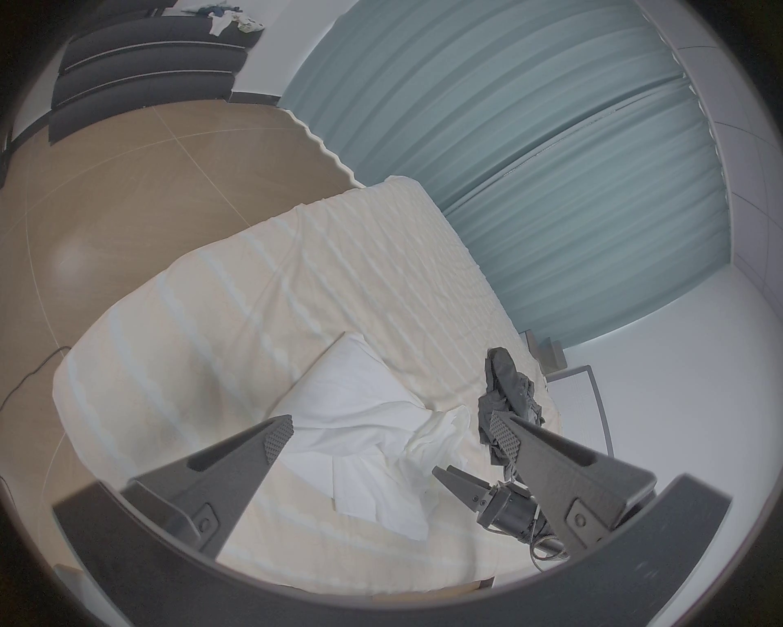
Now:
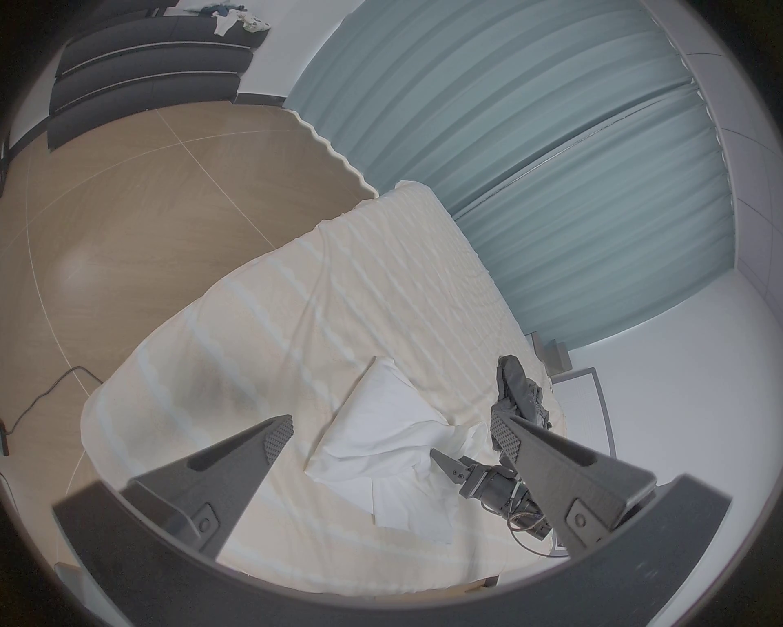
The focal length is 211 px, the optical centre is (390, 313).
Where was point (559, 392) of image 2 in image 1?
[554, 391]
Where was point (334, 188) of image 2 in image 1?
[325, 184]
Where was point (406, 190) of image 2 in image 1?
[393, 183]
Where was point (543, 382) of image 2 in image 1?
[537, 379]
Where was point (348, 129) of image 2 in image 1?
[341, 127]
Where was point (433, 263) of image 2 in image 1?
[417, 250]
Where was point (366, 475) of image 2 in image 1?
[323, 452]
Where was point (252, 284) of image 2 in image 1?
[222, 253]
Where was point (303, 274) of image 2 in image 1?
[274, 248]
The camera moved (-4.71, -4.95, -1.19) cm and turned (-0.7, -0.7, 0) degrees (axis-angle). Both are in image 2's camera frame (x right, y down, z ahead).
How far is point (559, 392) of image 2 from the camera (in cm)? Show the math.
Same point in image 1: (554, 391)
Lens distortion: too large to triangulate
Estimated depth ≈ 150.3 cm
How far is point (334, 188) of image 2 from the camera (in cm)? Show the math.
Same point in image 1: (325, 184)
Lens distortion: too large to triangulate
Estimated depth ≈ 121.0 cm
